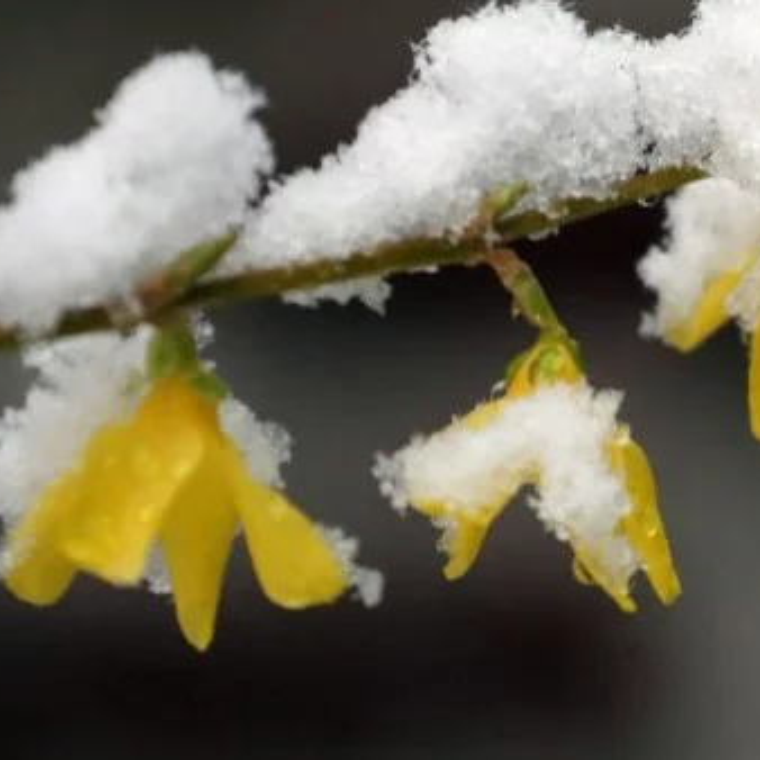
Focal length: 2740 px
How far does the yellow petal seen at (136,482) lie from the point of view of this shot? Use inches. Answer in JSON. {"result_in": 8.2}
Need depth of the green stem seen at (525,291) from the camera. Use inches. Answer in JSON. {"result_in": 8.2}
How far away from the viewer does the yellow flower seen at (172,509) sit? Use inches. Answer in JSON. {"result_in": 8.2}
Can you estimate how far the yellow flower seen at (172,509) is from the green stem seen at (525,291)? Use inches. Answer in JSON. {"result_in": 1.2}
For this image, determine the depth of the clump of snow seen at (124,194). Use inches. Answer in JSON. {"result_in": 7.8}
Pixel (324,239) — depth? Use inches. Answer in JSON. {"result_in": 7.9}
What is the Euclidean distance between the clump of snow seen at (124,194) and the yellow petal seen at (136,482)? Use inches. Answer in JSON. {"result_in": 0.9}
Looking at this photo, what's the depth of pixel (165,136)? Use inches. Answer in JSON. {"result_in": 7.8}
